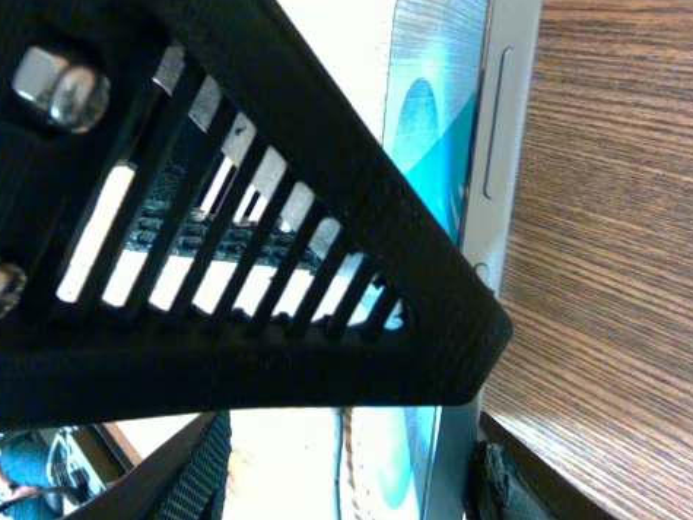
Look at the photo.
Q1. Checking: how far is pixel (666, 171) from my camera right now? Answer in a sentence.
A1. As far as I can tell, pixel (666, 171) is 116 millimetres from the camera.

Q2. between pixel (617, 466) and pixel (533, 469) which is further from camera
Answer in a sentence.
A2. Of pixel (617, 466) and pixel (533, 469), the one farther from the camera is pixel (617, 466).

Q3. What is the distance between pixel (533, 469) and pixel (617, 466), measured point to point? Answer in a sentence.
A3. From pixel (533, 469) to pixel (617, 466) it is 87 millimetres.

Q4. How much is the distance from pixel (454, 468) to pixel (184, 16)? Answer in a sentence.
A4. Taking depth into account, pixel (454, 468) and pixel (184, 16) are 81 millimetres apart.

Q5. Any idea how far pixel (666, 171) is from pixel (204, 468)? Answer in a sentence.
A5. Measured point to point, pixel (666, 171) and pixel (204, 468) are 123 millimetres apart.

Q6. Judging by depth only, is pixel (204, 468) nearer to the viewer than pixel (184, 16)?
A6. no

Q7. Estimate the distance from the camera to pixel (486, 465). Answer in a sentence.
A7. Pixel (486, 465) appears at a camera distance of 79 millimetres.

